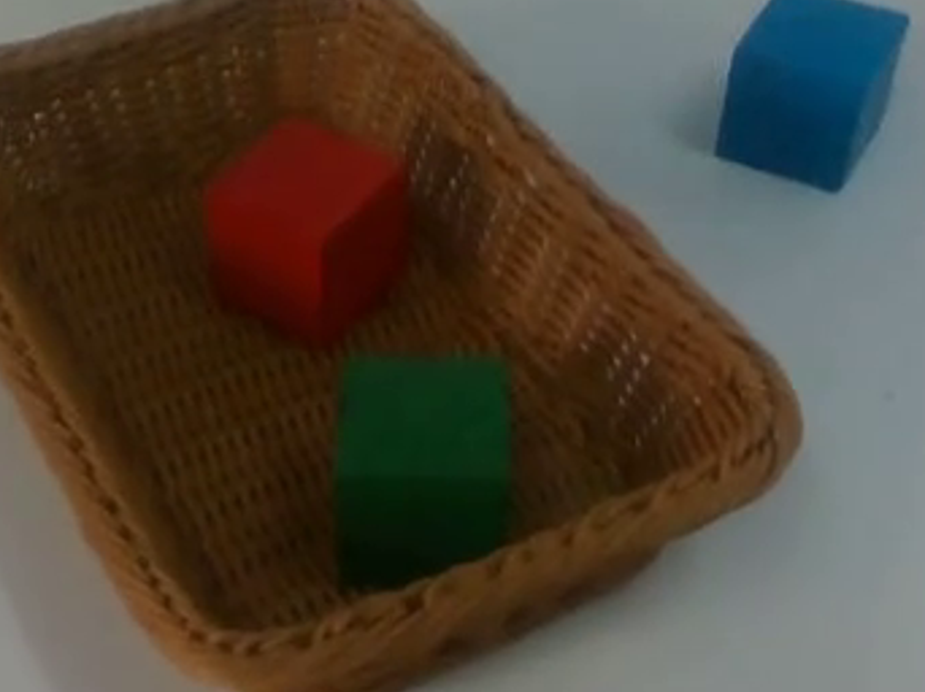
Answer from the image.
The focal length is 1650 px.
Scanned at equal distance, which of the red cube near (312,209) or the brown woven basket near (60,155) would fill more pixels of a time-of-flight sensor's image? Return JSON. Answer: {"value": "the brown woven basket"}
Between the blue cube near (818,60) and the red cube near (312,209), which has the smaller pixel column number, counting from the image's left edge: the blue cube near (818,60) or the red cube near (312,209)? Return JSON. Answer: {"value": "the red cube"}
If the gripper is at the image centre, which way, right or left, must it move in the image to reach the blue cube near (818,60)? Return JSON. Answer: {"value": "right"}
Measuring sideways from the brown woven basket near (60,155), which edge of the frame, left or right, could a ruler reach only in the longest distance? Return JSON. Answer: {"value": "right"}
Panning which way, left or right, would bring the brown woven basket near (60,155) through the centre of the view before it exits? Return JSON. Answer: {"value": "left"}
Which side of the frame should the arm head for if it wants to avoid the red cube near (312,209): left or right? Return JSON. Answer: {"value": "right"}
